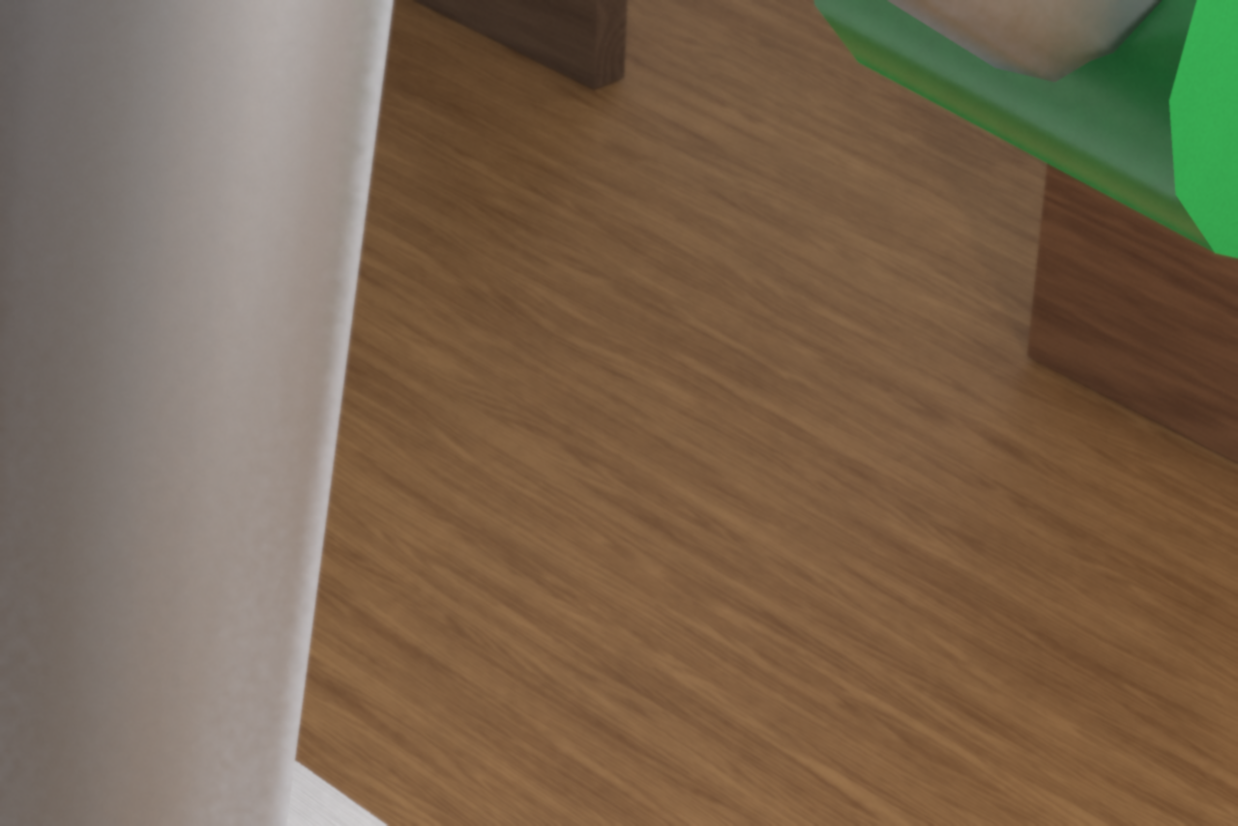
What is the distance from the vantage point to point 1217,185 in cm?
67.0

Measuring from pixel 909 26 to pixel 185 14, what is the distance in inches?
10.86

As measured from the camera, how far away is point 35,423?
473 mm

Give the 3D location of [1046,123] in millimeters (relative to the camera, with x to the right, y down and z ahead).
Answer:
(78, -53, 684)

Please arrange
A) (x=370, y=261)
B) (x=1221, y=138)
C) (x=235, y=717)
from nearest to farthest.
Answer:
(x=235, y=717)
(x=1221, y=138)
(x=370, y=261)

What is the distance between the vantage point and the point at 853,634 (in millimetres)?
2438

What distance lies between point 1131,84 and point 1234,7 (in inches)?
0.88

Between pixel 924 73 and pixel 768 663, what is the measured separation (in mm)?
1708

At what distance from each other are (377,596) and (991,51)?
181.5 cm

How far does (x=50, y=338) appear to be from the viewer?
0.47 metres

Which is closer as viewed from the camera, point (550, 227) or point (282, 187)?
point (282, 187)

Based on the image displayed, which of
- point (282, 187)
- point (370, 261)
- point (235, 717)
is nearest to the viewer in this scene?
point (282, 187)

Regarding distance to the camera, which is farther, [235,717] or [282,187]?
[235,717]

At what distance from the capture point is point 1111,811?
2.28 metres

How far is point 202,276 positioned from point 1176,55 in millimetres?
238

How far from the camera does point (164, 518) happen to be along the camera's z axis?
482 millimetres

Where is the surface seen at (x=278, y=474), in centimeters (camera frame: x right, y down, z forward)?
(-4.5, 0.8, 49.1)

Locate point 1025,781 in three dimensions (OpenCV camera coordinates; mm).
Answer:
(250, 226, 2306)

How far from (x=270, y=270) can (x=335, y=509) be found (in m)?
2.08

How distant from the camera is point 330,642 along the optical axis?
2.41m

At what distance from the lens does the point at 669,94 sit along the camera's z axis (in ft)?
10.27

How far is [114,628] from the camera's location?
1.598 feet

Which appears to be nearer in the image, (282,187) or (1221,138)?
(282,187)
